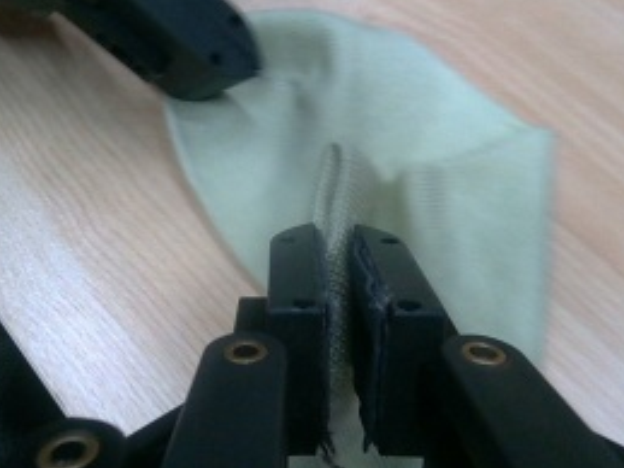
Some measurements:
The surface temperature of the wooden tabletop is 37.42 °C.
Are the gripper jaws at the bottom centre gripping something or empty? The jaws are closed on a pinched fold of fabric.
I'd like the distance from the camera to the point at [422, 117]. (in centimetres) Round it. Digits only. 12
In terms of distance to the camera, which is greater: the spot at pixel [601, 8] or the spot at pixel [557, 215]? spot at pixel [601, 8]
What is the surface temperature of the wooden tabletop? The wooden tabletop's surface temperature is 37.42 °C.
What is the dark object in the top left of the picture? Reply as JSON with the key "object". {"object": "black robot or gripper part"}
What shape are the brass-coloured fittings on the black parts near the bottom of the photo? Round, like rings
